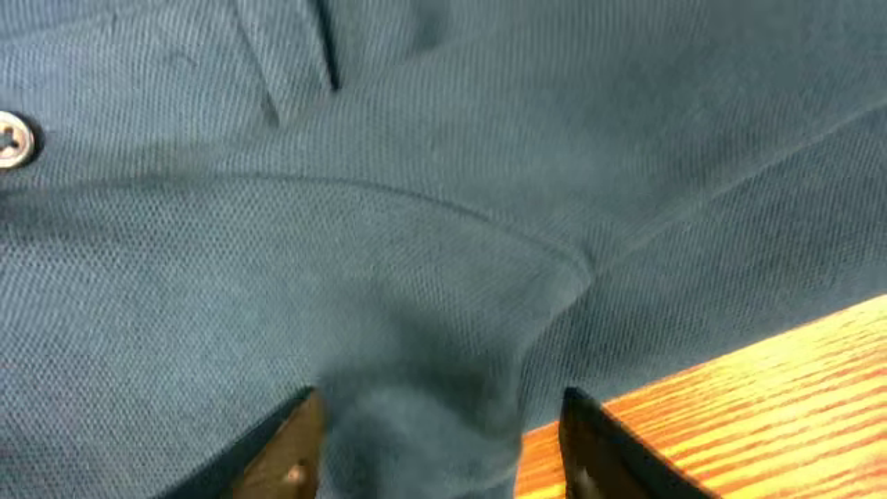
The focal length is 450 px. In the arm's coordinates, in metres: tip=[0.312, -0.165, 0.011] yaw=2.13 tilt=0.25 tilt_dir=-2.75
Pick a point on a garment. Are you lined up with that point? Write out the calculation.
Garment: at (441, 208)
Where the gripper would land: (438, 377)
Error right in the image ≈ 0.001 m
Error up in the image ≈ 0.039 m
Image right, in the arm's axes = (cos(yaw), sin(yaw)) = (cos(2.13), sin(2.13)) = (-0.531, 0.848)
Image up, in the arm's axes = (-sin(yaw), cos(yaw)) = (-0.848, -0.531)
Move = error right × image right + error up × image up = 0.001 × (-0.531, 0.848) + 0.039 × (-0.848, -0.531) = (-0.034, -0.020) m
New position = tip + move = (0.312, -0.165) + (-0.034, -0.020) = (0.278, -0.185) m
Length of the move = √((-0.034)² + (-0.020)²) = 0.039 m
Lined up (within 0.02 m)? 0.039 ≥ 0.02, so no
